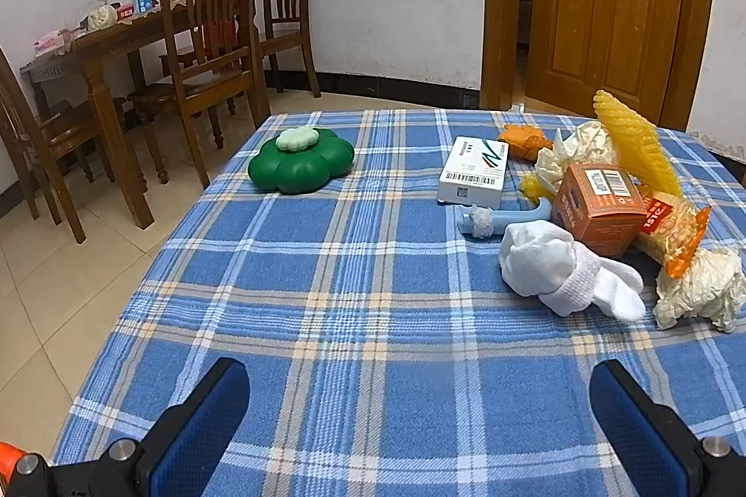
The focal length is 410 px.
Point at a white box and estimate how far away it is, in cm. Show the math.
Location: (473, 175)
Opposite edges: (444, 167), (504, 175)
Size in the image = √((504 − 444)² + (175 − 167)²) = 61 px
Physical size ≈ 4.9 cm
Depth = focal length × physical size ÷ size in the image = 410 × 4.9 ÷ 61 = 32.9 cm
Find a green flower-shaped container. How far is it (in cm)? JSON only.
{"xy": [296, 172], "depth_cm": 32.0}
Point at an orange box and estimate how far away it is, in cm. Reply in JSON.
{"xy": [601, 208], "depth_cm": 22.5}
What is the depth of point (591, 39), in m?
1.729
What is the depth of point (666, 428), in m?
0.070
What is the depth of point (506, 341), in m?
0.214
